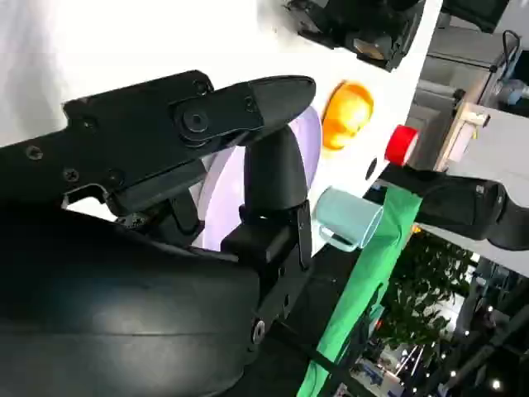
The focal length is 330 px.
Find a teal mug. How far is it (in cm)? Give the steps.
Position in the image: (348, 218)
Opposite edges: (315, 209), (374, 233)
Span in the image = sqrt((374 - 315)^2 + (233 - 209)^2) = 64 px
Actual span: about 11.1 cm
Depth = focal length * actual span / span in the image = 330 * 11.1 / 64 = 57.2 cm
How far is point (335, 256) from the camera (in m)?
1.006
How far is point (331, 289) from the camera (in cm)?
94.3
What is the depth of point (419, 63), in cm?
69.9
